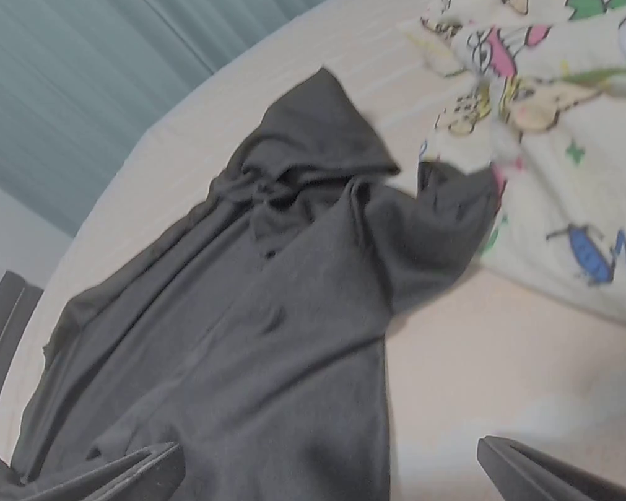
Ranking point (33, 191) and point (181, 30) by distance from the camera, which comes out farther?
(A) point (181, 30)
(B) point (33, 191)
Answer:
(B)
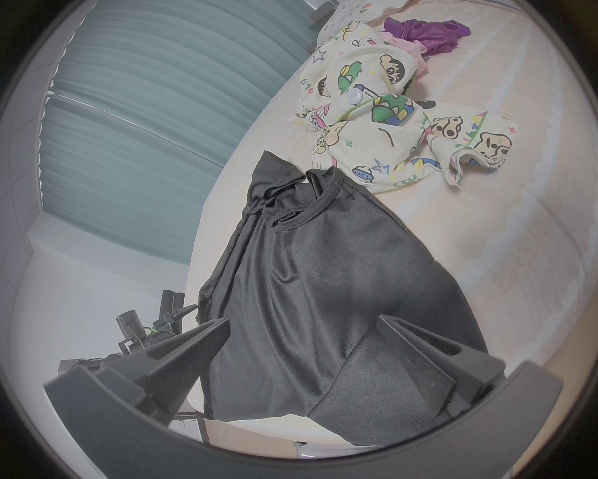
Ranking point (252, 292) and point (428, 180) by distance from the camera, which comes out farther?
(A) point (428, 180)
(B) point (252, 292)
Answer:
(B)
